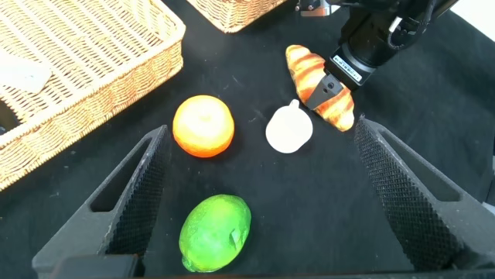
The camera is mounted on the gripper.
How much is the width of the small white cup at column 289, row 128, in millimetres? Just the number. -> 62
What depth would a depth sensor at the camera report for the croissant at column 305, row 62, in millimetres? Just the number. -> 378
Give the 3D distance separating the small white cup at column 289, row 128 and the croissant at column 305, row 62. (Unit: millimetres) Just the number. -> 123
